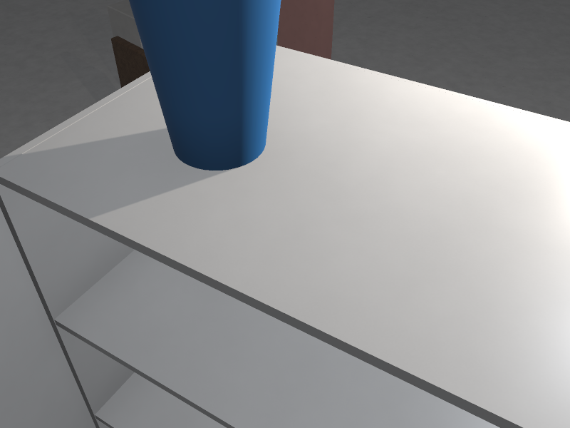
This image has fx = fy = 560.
(1) How far from the camera would you say the point at (337, 314) is?
[A] 24.3 centimetres
[B] 6.5 centimetres
[C] 12.6 centimetres
[D] 3.4 centimetres
Solution: [A]
(2) Please determine how far apart the point at (498, 42) and the point at (149, 315) are.
[A] 326.8 centimetres
[B] 604.8 centimetres
Solution: [A]
(3) the camera and the point at (149, 315) more than 20 centimetres apart?
[A] No
[B] Yes
Solution: [B]
